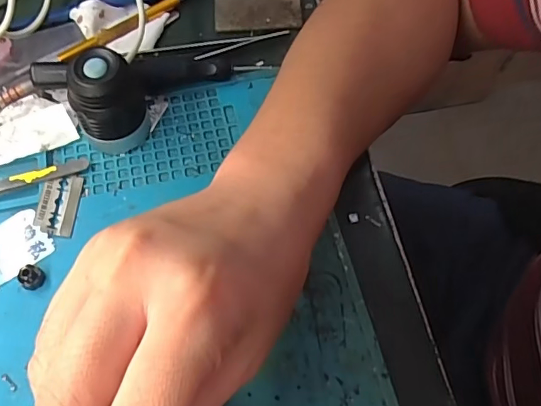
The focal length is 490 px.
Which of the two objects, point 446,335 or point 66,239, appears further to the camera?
point 446,335

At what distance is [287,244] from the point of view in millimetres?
185

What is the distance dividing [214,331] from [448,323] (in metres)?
0.405

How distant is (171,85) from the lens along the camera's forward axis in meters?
0.317

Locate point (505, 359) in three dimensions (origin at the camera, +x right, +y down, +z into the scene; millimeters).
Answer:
(205, 140, 459)

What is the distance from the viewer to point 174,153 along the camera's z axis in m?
0.301

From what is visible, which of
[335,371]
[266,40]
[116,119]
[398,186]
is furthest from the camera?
[398,186]

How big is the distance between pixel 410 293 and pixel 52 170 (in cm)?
21.5

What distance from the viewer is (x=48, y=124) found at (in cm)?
29.7

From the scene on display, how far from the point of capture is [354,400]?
23.9 cm

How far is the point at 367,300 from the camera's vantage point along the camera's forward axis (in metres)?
0.264

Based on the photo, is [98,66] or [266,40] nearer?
[98,66]

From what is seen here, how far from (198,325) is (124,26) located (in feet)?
0.884

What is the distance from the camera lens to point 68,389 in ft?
0.434

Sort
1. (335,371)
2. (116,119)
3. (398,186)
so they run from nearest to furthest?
(335,371) → (116,119) → (398,186)

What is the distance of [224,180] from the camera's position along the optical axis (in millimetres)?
212

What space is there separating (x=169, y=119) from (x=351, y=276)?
0.486 feet

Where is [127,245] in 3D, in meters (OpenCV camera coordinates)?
(-0.044, 0.013, 0.146)

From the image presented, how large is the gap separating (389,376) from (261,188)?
11.7 centimetres

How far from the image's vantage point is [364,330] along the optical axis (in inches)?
10.05

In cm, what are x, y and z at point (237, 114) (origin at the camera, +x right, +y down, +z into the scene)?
(-2.2, -5.5, 31.7)

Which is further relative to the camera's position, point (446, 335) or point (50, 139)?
point (446, 335)

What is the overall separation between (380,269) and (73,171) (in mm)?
186
